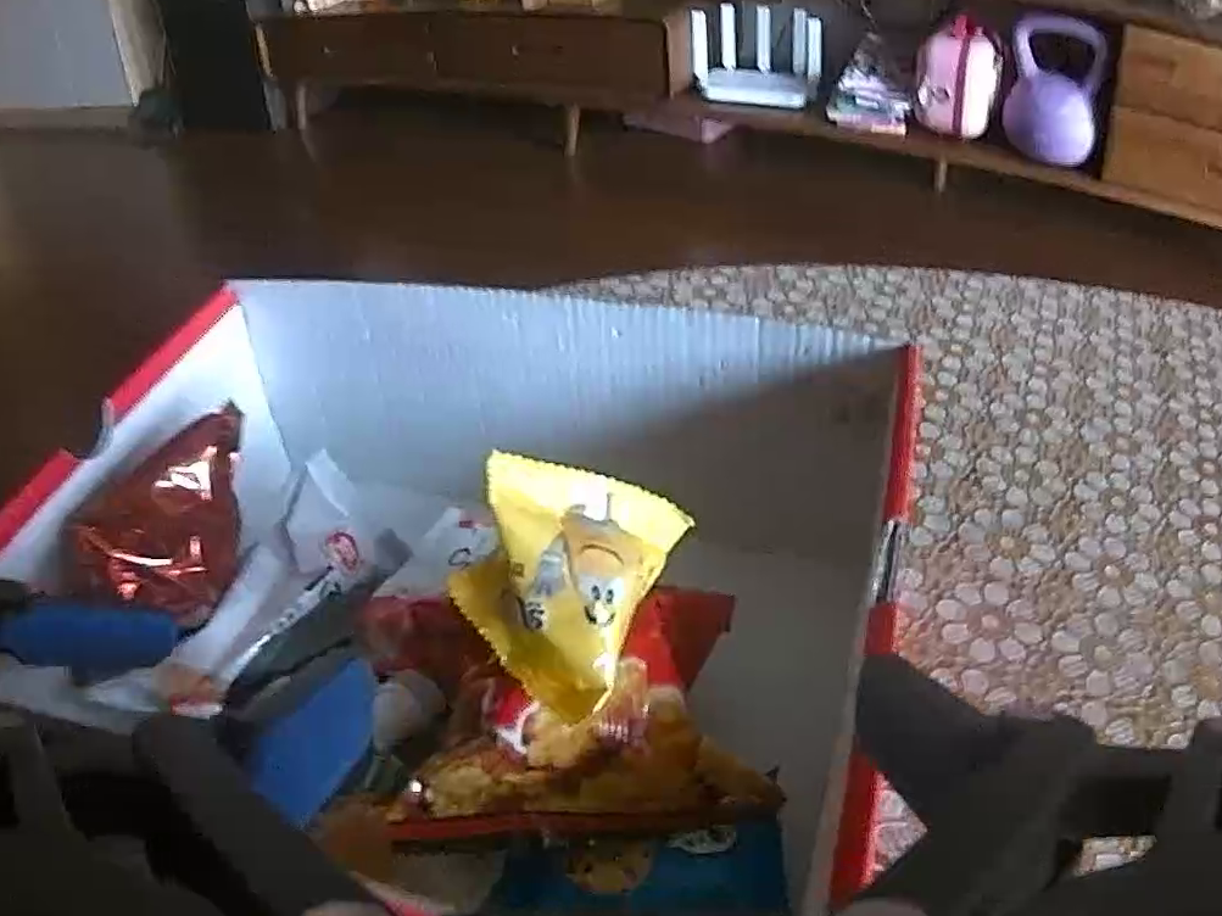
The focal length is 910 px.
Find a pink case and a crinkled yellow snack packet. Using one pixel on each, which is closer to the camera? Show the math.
Pink case: pixel (959, 66), depth ≈ 142.3 cm
Crinkled yellow snack packet: pixel (580, 545), depth ≈ 21.5 cm
Comparison: 21.5 < 142.3
Answer: crinkled yellow snack packet
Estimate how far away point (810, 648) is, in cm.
33.1
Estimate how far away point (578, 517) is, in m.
0.217
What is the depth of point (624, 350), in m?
0.331
